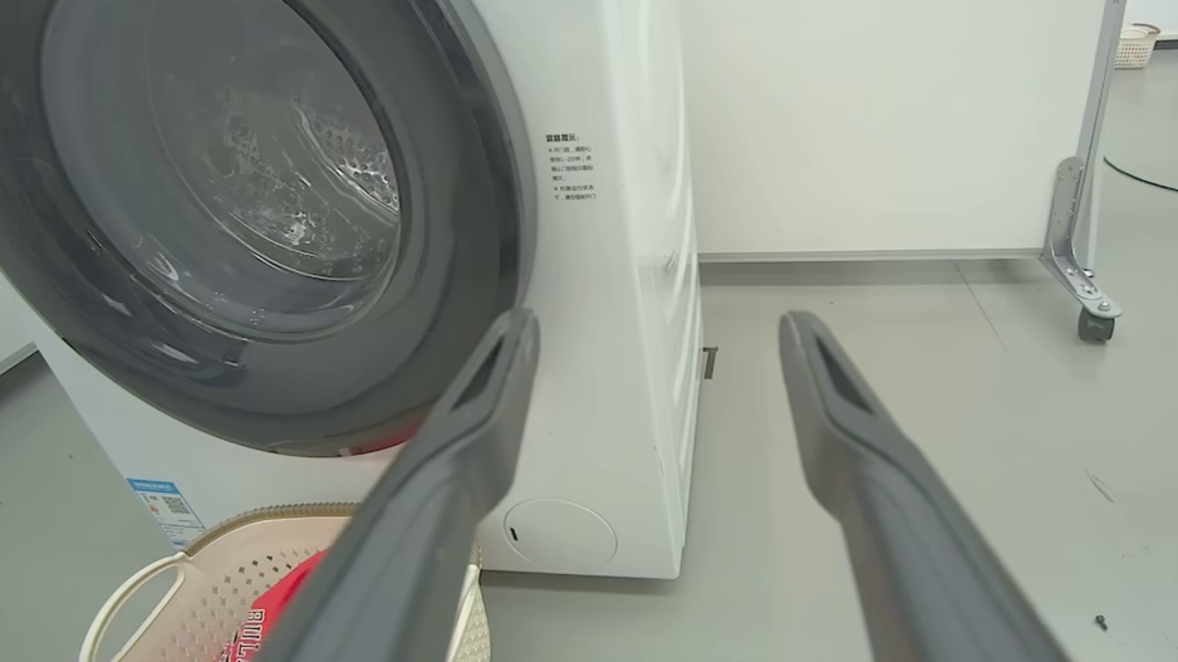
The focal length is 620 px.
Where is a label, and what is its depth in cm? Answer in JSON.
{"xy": [569, 155], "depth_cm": 38.5}
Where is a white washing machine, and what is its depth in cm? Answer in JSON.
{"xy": [274, 50], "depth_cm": 39.4}
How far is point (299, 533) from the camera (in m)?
0.56
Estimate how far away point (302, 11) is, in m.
0.34
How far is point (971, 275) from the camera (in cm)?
103.9
